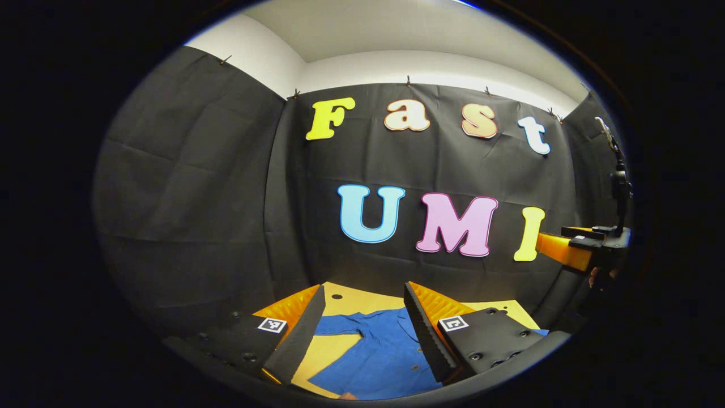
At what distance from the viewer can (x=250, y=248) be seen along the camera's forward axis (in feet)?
2.774

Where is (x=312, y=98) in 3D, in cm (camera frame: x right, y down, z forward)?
(-34.9, -87.2, 100.5)

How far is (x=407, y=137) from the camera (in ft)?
2.663

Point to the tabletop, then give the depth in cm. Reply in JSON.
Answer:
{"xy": [363, 295], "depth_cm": 87.3}

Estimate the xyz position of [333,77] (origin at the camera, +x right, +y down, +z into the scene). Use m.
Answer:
(-0.221, -1.147, 1.031)

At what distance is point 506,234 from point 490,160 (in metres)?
0.403

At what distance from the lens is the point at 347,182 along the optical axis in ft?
3.023

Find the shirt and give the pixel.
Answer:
(373, 357)

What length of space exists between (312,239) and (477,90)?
1.395 metres

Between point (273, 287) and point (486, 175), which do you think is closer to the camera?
point (486, 175)

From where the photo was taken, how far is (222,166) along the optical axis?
2.254 feet

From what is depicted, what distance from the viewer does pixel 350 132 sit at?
0.909 meters

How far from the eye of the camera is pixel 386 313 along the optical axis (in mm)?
665

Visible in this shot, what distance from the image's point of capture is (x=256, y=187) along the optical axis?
2.933 feet

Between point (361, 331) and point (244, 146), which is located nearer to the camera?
point (361, 331)

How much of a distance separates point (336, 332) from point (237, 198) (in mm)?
846

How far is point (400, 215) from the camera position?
83.6cm

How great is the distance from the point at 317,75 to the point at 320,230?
139.4cm
